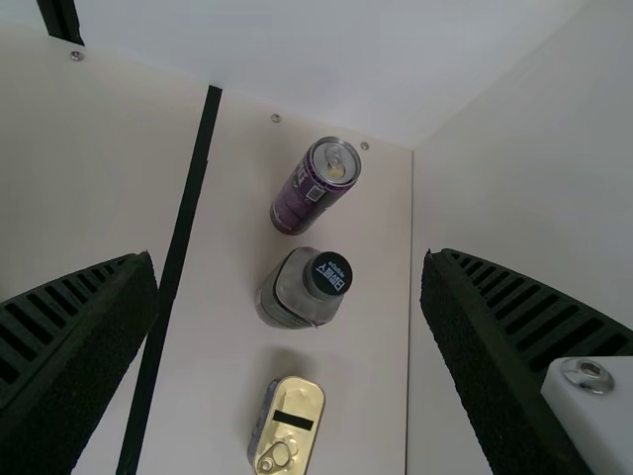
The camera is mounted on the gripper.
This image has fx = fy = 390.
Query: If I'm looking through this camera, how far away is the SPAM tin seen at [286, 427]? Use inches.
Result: Roughly 15.3 in.
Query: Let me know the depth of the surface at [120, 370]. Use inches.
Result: Roughly 3.6 in.
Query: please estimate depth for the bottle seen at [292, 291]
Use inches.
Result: Roughly 13.5 in.
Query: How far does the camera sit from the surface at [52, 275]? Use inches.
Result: Roughly 15.5 in.
